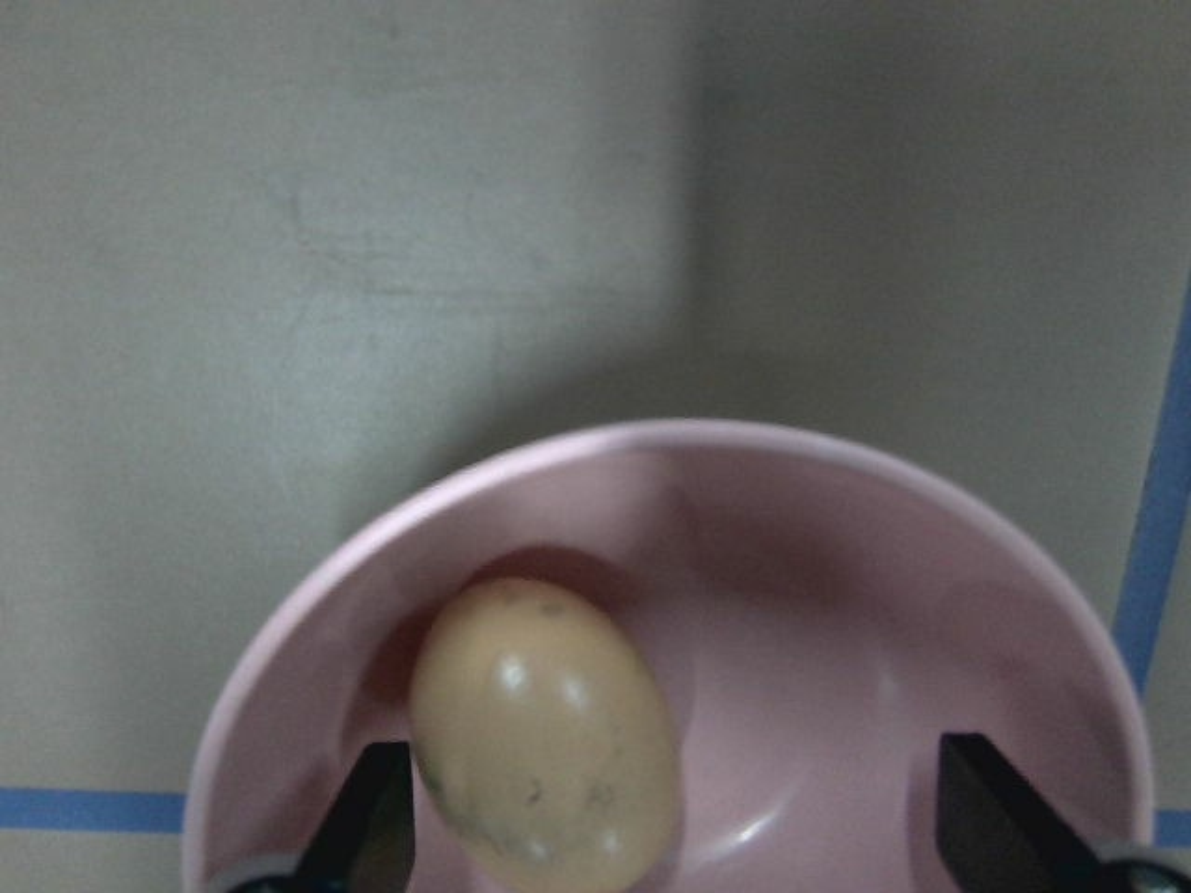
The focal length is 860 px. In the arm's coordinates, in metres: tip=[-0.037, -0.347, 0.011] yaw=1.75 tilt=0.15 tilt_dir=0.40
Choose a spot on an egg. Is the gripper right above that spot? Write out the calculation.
Egg: at (538, 754)
Spot straight below the gripper: (667, 758)
Offset right in the picture ≈ -0.022 m
Offset up in the picture ≈ 0.016 m
Picture right, in the arm's axes = (cos(yaw), sin(yaw)) = (cos(1.75), sin(1.75)) = (-0.178, 0.984)
Picture up, in the arm's axes = (-sin(yaw), cos(yaw)) = (-0.984, -0.178)
Move = offset right × picture right + offset up × picture up = -0.022 × (-0.178, 0.984) + 0.016 × (-0.984, -0.178) = (-0.012, -0.024) m
New position = tip + move = (-0.037, -0.347) + (-0.012, -0.024) = (-0.049, -0.371) m
Distance to move = √((-0.012)² + (-0.024)²) = 0.027 m
Lined up (within 0.02 m)? 0.027 ≥ 0.02, so no
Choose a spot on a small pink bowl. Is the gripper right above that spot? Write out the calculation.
Small pink bowl: at (838, 614)
Spot straight below the gripper: (667, 758)
Offset right in the picture ≈ 0.031 m
Offset up in the picture ≈ 0.027 m
Picture right, in the arm's axes = (cos(yaw), sin(yaw)) = (cos(1.75), sin(1.75)) = (-0.178, 0.984)
Picture up, in the arm's axes = (-sin(yaw), cos(yaw)) = (-0.984, -0.178)
Move = offset right × picture right + offset up × picture up = 0.031 × (-0.178, 0.984) + 0.027 × (-0.984, -0.178) = (-0.032, 0.026) m
New position = tip + move = (-0.037, -0.347) + (-0.032, 0.026) = (-0.069, -0.321) m
Distance to move = √((-0.032)² + 0.026²) = 0.041 m
Lined up (within 0.02 m)? 0.041 ≥ 0.02, so no
